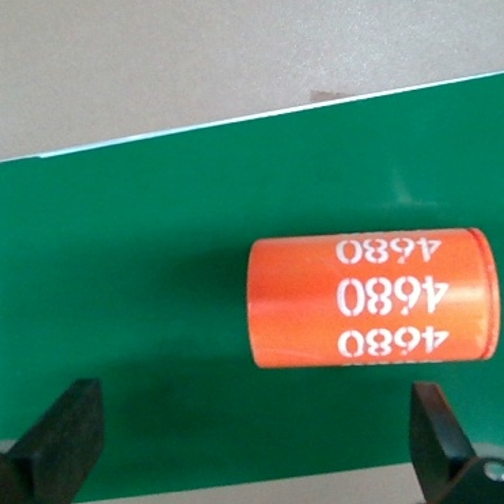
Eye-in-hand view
In the left-right direction, how far is the orange numbered cylinder seen at 370,298 from the fingers? (Unit: millimetres) Count right as positive. 34
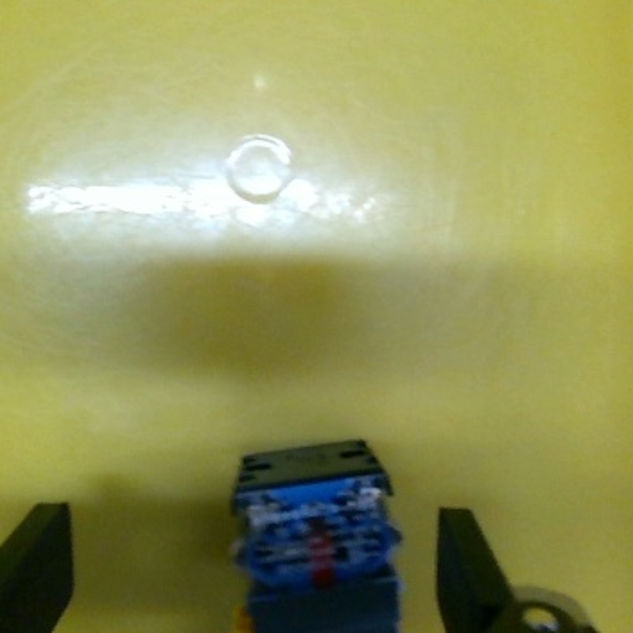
In the left-right direction, how far is the yellow-capped button seen at 316,554 from the fingers? (Unit: millimetres) Use signs: + is right. 13
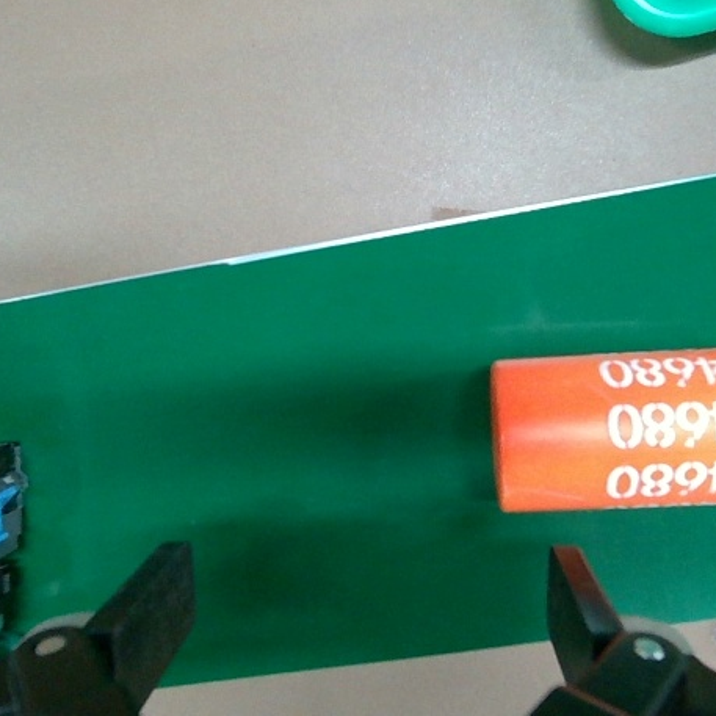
In the left-right direction, how far is the orange cylinder seen at 646,430 from the fingers? (Unit: millimetres) Positive means right. 74
